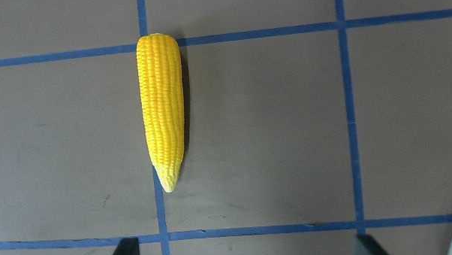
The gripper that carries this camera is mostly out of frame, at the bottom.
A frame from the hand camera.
The horizontal and vertical correction to target the corn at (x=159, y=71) is 8 cm left and 9 cm up.
To be level with the corn, the gripper must still advance 24 cm.
